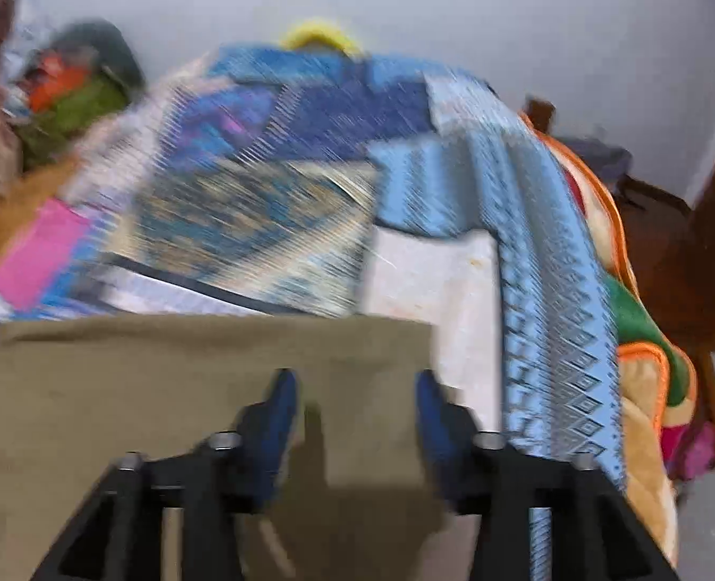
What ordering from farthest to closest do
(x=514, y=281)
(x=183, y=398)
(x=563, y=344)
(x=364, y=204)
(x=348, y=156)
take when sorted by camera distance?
(x=348, y=156)
(x=364, y=204)
(x=514, y=281)
(x=563, y=344)
(x=183, y=398)

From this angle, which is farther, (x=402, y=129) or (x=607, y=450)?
(x=402, y=129)

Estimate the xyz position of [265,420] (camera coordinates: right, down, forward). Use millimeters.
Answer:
(-26, 37, 85)

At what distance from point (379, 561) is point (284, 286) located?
173mm

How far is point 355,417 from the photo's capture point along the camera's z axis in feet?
0.476

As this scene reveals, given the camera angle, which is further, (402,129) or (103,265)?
(402,129)

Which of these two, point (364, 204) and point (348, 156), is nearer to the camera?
point (364, 204)

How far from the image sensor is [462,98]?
0.343 m

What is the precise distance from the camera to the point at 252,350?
163mm

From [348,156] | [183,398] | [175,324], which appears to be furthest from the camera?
[348,156]

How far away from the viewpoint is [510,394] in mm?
175

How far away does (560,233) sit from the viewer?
0.227 metres

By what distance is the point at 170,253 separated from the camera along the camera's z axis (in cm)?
20.4

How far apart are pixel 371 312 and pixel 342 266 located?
0.133ft

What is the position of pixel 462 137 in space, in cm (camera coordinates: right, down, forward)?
(10.5, -15.5, 29.4)

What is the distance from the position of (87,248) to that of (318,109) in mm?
344

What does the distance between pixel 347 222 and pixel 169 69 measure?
1.525 metres

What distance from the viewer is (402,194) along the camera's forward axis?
0.274m

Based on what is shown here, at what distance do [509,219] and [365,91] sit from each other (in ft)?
0.994

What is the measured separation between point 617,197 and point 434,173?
1573 mm

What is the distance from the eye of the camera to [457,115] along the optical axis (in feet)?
1.039

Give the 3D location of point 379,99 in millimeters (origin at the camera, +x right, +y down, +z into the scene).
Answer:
(30, -254, 384)

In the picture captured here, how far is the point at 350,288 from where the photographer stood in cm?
22.2
